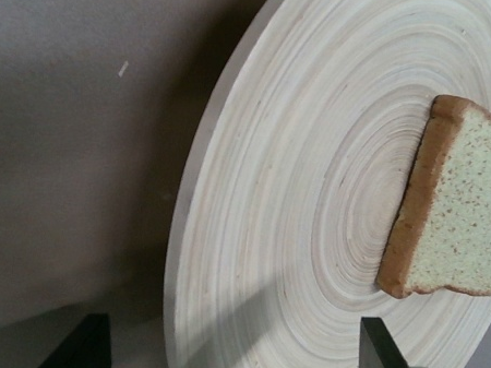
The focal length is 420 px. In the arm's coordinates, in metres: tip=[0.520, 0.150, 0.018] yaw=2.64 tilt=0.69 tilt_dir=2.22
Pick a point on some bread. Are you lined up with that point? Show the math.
Bread: pixel (476, 223)
Spot straight below the gripper: (236, 325)
Error right in the picture ≈ 0.165 m
Error up in the picture ≈ -0.008 m, after correcting for the viewing angle (in raw pixels, the point is above the landing spot)
Picture right, in the arm's axes = (cos(yaw), sin(yaw)) = (cos(2.64), sin(2.64)) = (-0.877, 0.481)
Picture up, in the arm's axes = (-sin(yaw), cos(yaw)) = (-0.481, -0.877)
Move = error right × picture right + error up × picture up = 0.165 × (-0.877, 0.481) + (-0.008) × (-0.481, -0.877) = (-0.141, 0.086) m
New position = tip + move = (0.520, 0.150) + (-0.141, 0.086) = (0.379, 0.236) m
Distance to move = √((-0.141)² + 0.086²) = 0.165 m
Lined up (within 0.02 m)? 0.165 ≥ 0.02, so no
